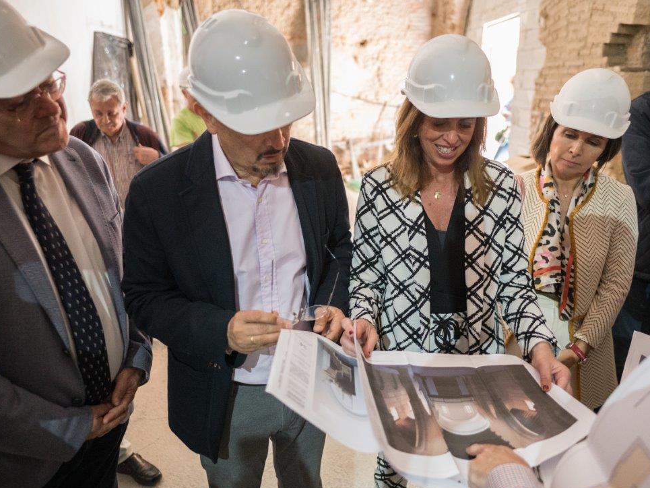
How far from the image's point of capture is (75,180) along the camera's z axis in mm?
1453

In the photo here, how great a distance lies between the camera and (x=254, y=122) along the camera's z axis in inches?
47.7

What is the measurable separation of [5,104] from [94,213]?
42 cm

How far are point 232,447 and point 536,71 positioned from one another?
20.4 ft

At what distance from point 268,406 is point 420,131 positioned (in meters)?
1.09

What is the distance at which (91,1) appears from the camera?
477 cm

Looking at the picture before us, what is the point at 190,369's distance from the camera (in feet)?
4.78

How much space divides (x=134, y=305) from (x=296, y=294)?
0.50 meters

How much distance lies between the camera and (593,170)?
1952 mm

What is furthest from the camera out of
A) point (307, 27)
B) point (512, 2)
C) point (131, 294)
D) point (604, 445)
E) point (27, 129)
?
point (307, 27)

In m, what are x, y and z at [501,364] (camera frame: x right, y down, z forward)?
(0.52, 0.36, 1.26)

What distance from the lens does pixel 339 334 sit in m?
1.41

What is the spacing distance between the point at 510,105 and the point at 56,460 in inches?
296

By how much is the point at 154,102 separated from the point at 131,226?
19.7 feet

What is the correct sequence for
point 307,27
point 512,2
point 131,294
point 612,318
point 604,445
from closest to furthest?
point 604,445 < point 131,294 < point 612,318 < point 512,2 < point 307,27

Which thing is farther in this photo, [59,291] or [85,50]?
[85,50]

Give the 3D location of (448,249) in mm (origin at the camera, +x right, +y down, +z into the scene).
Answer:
(436, 20, 1495)

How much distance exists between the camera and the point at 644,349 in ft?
4.13

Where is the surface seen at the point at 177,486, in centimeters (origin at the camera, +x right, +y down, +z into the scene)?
(-81, 135, 247)

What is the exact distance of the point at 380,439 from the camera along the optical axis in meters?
0.87

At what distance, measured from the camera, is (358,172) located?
970 cm

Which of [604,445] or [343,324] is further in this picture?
[343,324]

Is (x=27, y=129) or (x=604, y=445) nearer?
(x=604, y=445)
